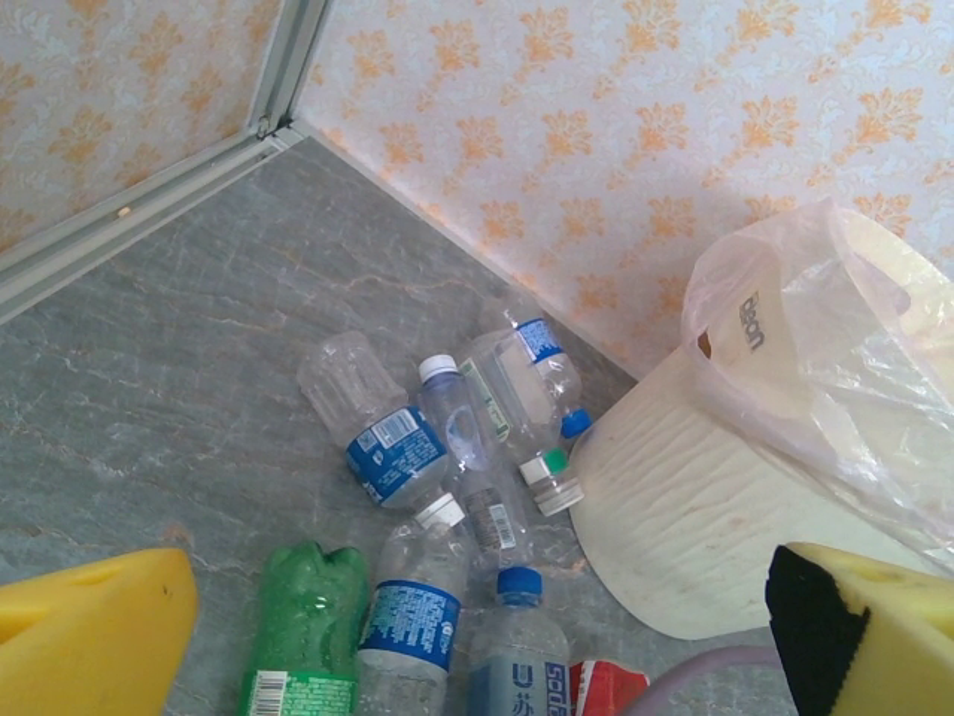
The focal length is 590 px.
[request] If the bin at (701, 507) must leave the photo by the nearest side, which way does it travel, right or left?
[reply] right
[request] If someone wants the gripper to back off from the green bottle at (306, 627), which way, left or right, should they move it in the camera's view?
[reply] right
